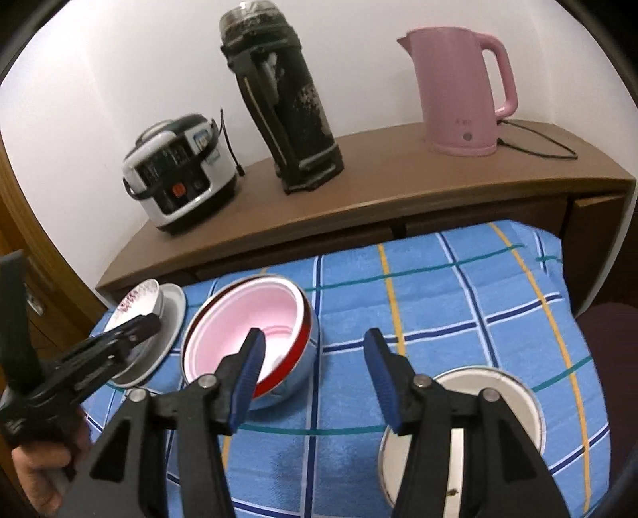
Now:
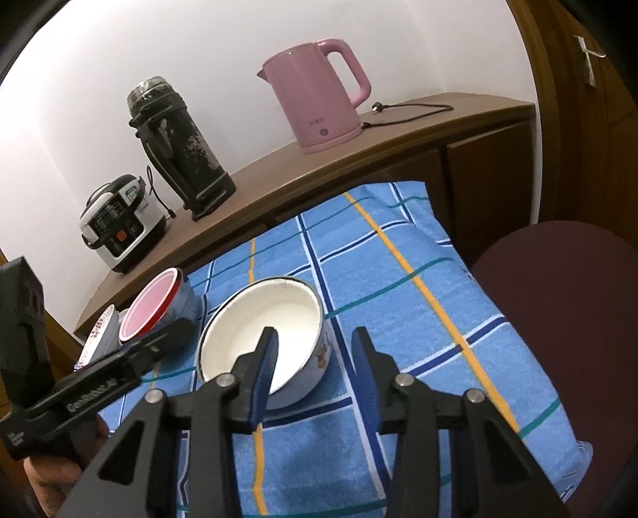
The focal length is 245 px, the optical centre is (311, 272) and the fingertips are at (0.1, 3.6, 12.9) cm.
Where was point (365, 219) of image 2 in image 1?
[527, 278]
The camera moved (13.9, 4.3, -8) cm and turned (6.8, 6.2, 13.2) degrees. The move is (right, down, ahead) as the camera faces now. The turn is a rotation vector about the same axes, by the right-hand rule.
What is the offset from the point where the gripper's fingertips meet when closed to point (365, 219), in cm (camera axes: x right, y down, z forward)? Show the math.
Match in image 1: (527, 278)
Lens distortion: too large to triangulate
Depth ≈ 28.5 cm
Right of the camera ≈ 6.4 cm
Down from the camera ≈ -6.4 cm
From the fingertips = (right, down, depth) - fingertips = (6.4, -6.4, 28.5) - (0.1, 3.6, 12.9) = (6.3, -10.0, 15.6) cm
Is that point where the fingertips would close? no
